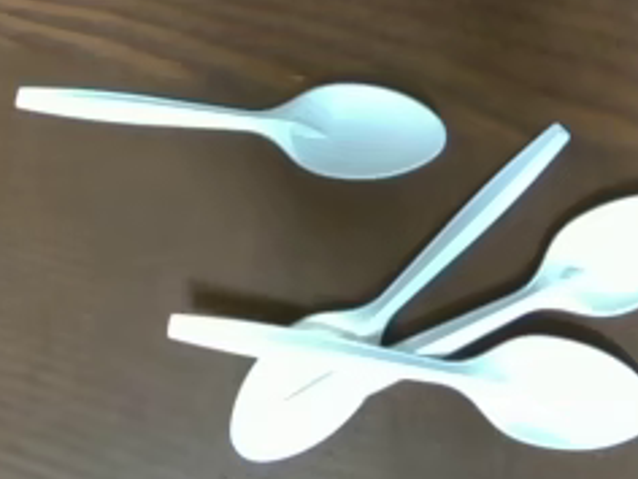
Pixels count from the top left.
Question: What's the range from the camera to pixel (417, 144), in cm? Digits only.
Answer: 32.8

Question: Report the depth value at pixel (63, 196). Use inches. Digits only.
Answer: 13.2

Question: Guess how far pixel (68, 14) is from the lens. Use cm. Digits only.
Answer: 35.0

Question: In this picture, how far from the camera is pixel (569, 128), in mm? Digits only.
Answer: 338

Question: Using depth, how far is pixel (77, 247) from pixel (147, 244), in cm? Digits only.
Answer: 2.7

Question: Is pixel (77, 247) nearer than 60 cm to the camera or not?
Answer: yes

